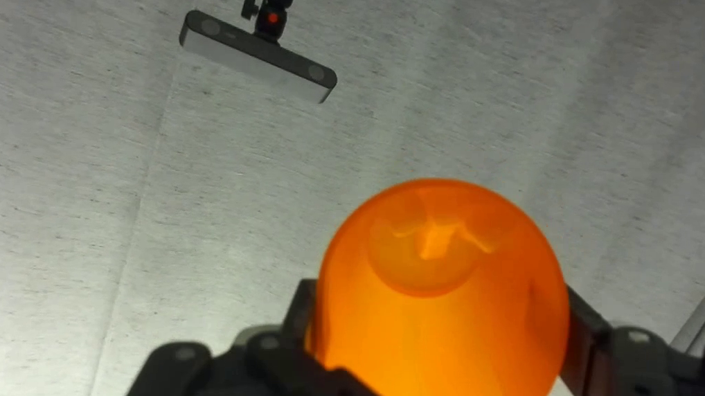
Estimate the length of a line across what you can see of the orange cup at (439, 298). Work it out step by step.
Physical size ≈ 7.1 cm
Edge pixels: (319, 274), (568, 325)
Size in the image = √((568 − 319)² + (325 − 274)²) = 254 px
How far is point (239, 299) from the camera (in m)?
1.171
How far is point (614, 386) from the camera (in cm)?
9.5
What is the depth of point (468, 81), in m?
1.031
